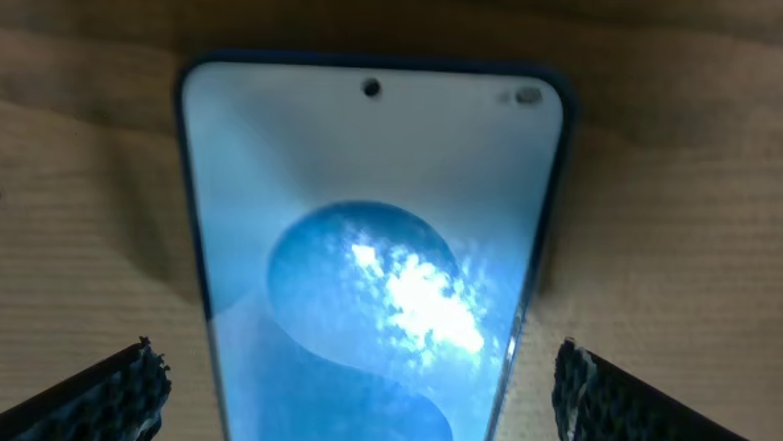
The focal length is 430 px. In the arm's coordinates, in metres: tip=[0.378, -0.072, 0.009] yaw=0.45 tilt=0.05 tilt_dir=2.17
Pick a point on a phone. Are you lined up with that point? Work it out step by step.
Phone: at (373, 166)
Going straight down, the gripper lands at: (359, 345)
Error right in the image ≈ 0.003 m
Error up in the image ≈ 0.044 m
Image right, in the arm's axes = (cos(yaw), sin(yaw)) = (cos(0.45), sin(0.45)) = (0.900, 0.435)
Image up, in the arm's axes = (-sin(yaw), cos(yaw)) = (-0.435, 0.900)
Move = error right * image right + error up * image up = 0.003 * (0.900, 0.435) + 0.044 * (-0.435, 0.900) = (-0.016, 0.041) m
New position = tip + move = (0.378, -0.072) + (-0.016, 0.041) = (0.362, -0.031) m
Length of the move = sqrt((-0.016)^2 + 0.041^2) = 0.044 m
Lined up (within 0.02 m)? 0.044 >= 0.02, so no
